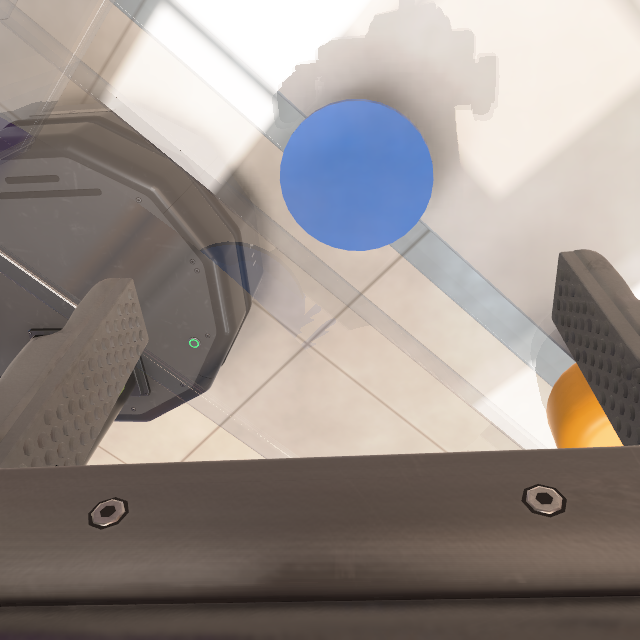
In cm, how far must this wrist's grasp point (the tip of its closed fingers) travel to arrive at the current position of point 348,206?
11.4

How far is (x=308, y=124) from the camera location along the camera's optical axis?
0.829 feet

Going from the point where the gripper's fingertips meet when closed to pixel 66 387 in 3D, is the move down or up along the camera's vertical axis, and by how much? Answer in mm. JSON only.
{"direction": "down", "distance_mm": 20}

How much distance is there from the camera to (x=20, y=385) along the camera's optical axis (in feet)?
0.397

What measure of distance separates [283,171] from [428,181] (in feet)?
0.204

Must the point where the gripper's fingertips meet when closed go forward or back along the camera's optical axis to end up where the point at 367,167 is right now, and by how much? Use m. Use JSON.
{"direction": "forward", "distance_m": 0.095}

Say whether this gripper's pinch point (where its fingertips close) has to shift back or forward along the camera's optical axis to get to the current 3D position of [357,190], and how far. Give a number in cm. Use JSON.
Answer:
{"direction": "forward", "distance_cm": 10.1}

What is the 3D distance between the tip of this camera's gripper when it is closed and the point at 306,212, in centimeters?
11.8

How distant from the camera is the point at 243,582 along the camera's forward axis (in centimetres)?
6.3

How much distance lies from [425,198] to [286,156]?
0.062 metres

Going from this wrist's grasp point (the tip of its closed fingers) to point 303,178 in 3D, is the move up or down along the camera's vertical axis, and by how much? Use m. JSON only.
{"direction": "up", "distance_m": 0.055}

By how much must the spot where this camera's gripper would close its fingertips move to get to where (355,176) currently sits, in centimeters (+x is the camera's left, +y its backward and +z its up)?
(-0.9, -9.8, 5.5)

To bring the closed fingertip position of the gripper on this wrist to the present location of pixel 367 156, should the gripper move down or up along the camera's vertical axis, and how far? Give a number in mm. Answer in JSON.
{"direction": "up", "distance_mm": 63}

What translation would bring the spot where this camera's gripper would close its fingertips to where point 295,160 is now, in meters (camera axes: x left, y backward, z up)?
(0.016, -0.098, 0.062)

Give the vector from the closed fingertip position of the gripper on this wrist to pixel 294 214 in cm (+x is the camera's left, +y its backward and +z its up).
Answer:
(1.7, -11.0, 4.1)

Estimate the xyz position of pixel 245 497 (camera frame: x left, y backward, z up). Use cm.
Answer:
(0.9, -7.3, -2.1)

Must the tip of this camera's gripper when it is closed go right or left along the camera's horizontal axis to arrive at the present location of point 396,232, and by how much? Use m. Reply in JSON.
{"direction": "right", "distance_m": 0.028}

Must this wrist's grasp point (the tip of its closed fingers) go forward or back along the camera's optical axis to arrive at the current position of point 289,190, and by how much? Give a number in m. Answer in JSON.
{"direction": "forward", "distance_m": 0.105}

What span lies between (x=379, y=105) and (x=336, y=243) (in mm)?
63

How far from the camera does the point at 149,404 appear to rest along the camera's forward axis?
1.056 metres
